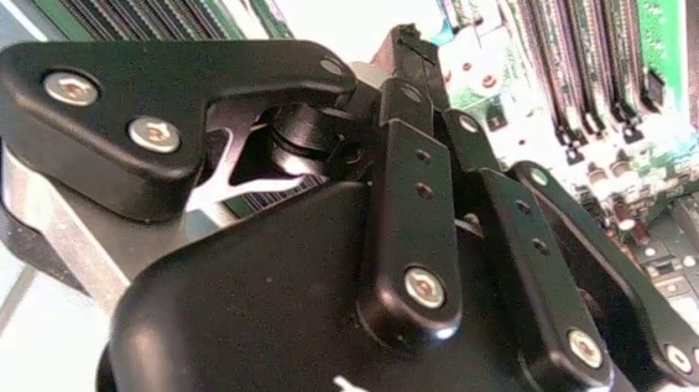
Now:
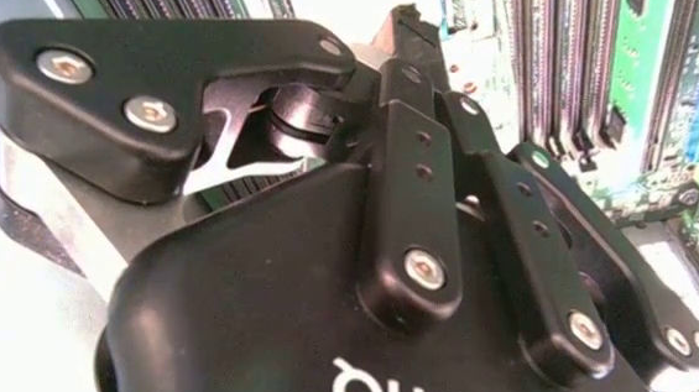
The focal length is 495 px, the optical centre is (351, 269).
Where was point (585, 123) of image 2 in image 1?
[622, 91]
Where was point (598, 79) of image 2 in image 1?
[627, 44]
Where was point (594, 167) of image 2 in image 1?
[641, 136]
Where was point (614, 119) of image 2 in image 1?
[652, 82]
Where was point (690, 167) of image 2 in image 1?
out of view
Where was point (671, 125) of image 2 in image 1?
out of view
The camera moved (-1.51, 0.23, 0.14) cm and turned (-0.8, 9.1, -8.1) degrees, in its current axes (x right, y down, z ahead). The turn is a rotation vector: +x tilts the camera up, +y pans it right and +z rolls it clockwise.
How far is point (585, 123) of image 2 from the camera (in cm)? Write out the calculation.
In image 1: (622, 91)
Lens distortion: small
With the camera's turn undone = (622, 91) rotated by (0.8, -9.1, 8.1) degrees = (549, 128)
Parallax in x = 549 - 585 = -36 px
Pixels from centre = 549 - 351 = 198 px
Depth = (focal length * move right - pixels from centre * move ahead) / parallax = (495 * (-1.51) - 198 * 0.14) / (-36) = (-747.45 - 27.72) / (-36) = -775.17 / (-36) = 21.5 cm
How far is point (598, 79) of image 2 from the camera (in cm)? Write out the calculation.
In image 1: (627, 44)
Lens distortion: small
With the camera's turn undone = (627, 44) rotated by (0.8, -9.1, 8.1) degrees = (560, 86)
Parallax in x = 560 - 598 = -38 px
Pixels from centre = 560 - 351 = 209 px
Depth = (focal length * move right - pixels from centre * move ahead) / parallax = (495 * (-1.51) - 209 * 0.14) / (-38) = (-747.45 - 29.26) / (-38) = -776.71 / (-38) = 20.4 cm
